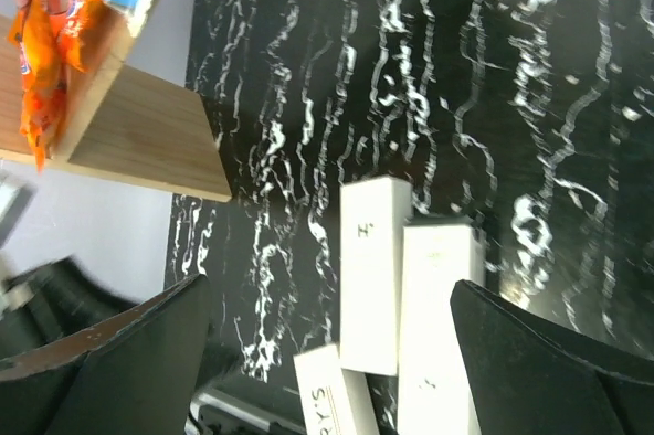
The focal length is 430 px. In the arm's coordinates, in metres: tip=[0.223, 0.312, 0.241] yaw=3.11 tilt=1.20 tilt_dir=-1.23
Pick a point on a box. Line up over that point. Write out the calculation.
Box: pixel (377, 209)
Going straight down, the gripper lands at: (544, 301)
Offset right in the image ≈ -0.116 m
Offset up in the image ≈ 0.081 m
Image right, in the arm's axes = (cos(yaw), sin(yaw)) = (cos(3.11), sin(3.11)) = (-1.000, 0.032)
Image up, in the arm's axes = (-sin(yaw), cos(yaw)) = (-0.032, -1.000)
Move = offset right * image right + offset up * image up = -0.116 * (-1.000, 0.032) + 0.081 * (-0.032, -1.000) = (0.113, -0.085) m
Target = tip + move = (0.223, 0.312) + (0.113, -0.085) = (0.336, 0.227) m
Length of the move = sqrt(0.113^2 + (-0.085)^2) = 0.141 m
Lined up to begin with (within 0.02 m)? 0.141 >= 0.02, so no
